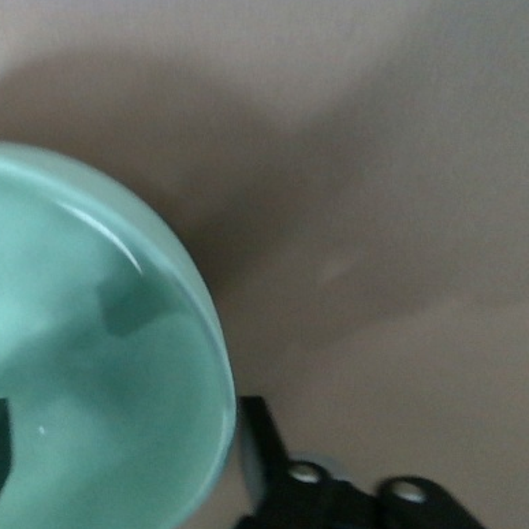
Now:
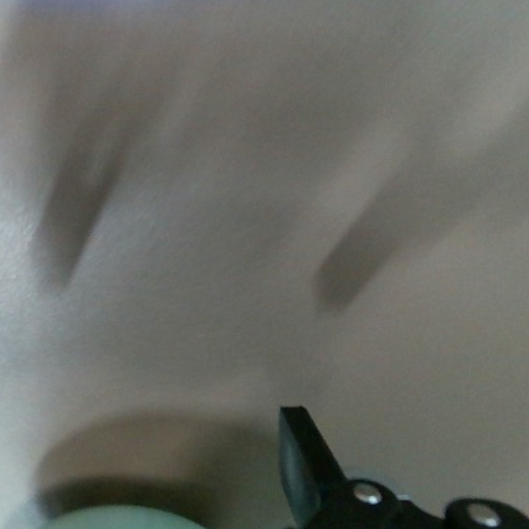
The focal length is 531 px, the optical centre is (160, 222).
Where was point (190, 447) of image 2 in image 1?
[181, 122]
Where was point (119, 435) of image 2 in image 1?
[96, 72]
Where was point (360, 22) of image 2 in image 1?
out of view
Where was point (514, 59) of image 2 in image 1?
out of view
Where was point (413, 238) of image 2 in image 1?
out of view
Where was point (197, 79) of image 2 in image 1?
out of view
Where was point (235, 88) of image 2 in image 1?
out of view
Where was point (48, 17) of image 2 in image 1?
out of view
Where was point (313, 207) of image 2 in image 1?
out of view
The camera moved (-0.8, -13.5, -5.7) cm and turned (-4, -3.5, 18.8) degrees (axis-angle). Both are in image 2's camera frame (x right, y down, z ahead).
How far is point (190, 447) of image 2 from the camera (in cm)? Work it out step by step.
Same point in image 1: (181, 122)
Lens distortion: small
With the camera's turn undone = (181, 122) rotated by (4, 3.5, -18.8) degrees = (173, 77)
Disparity in y = 77 − 447 = -370 px
Pixels from centre = 77 − 222 = -145 px
Depth = (focal length × move down − pixels from centre × move ahead) / disparity = (531 × (-13.5) − (-145) × (-5.7)) / (-370) = (-7168.5 − 826.5) / (-370) = -7995 / (-370) = 21.6 cm
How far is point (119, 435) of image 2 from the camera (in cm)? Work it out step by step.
Same point in image 1: (96, 72)
Lens distortion: small
With the camera's turn undone = (96, 72) rotated by (4, 3.5, -18.8) degrees = (76, 57)
Disparity in y = 57 − 435 = -378 px
Pixels from centre = 57 − 222 = -165 px
Depth = (focal length × move down − pixels from centre × move ahead) / disparity = (531 × (-13.5) − (-165) × (-5.7)) / (-378) = (-7168.5 − 940.5) / (-378) = -8109 / (-378) = 21.5 cm
